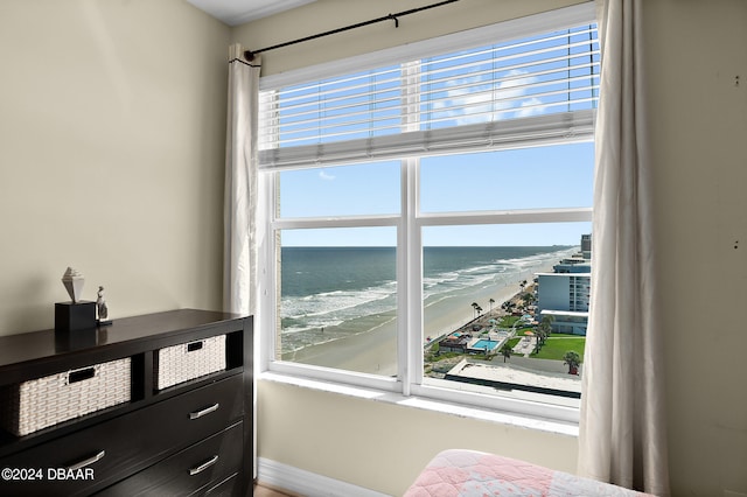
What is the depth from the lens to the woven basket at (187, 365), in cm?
180.1
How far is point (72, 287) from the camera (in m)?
1.73
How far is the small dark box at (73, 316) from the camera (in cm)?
170.6
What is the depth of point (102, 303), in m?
1.82
